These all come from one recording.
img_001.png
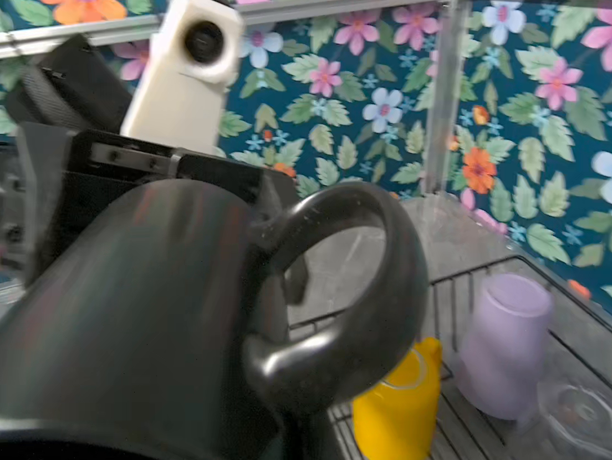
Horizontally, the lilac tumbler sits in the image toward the right.
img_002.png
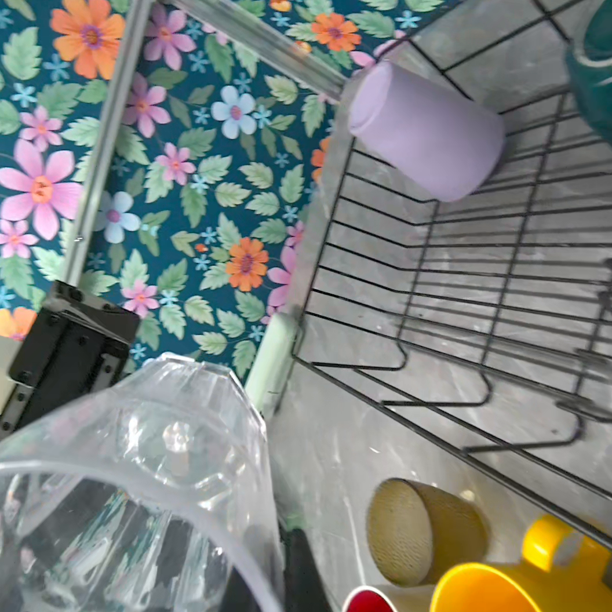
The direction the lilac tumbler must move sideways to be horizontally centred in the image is left.
